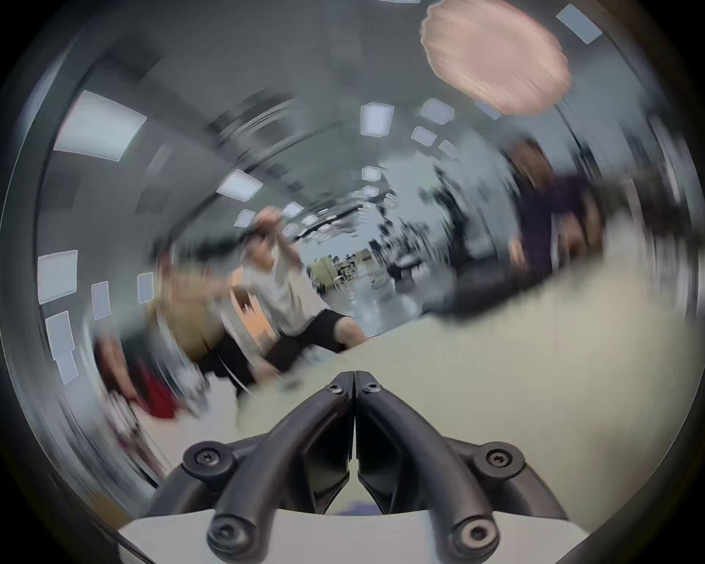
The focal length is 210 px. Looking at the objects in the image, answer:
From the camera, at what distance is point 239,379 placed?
1.495 meters

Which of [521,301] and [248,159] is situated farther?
[248,159]

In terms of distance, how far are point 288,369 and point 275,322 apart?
1.090ft

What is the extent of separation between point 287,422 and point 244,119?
3709 mm

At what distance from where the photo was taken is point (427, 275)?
3.349 metres

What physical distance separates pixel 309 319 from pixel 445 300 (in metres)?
0.875

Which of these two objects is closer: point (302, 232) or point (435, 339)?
point (435, 339)

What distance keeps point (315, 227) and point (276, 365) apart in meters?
5.949

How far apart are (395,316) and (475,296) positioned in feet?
6.203

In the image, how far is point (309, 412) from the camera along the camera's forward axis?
0.227 ft

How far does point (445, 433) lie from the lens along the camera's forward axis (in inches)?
12.75

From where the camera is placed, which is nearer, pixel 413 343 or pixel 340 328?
pixel 413 343

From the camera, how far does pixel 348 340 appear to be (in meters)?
1.103

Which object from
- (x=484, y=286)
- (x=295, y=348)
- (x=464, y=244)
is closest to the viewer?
(x=484, y=286)

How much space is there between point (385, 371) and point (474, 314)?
1.270 ft

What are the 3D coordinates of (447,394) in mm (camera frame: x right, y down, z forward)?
(230, 271, 426)

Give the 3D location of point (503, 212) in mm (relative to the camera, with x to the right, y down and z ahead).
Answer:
(2143, -1002, 2363)

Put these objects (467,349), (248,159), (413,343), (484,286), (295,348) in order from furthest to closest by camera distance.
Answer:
(248,159) > (295,348) > (413,343) > (484,286) > (467,349)

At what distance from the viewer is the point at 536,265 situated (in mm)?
581

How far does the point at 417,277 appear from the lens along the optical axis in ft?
11.227

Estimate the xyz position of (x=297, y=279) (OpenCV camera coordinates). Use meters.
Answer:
(-0.354, -0.021, 1.309)

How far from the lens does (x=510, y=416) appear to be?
0.261 metres

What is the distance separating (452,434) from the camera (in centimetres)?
31.1
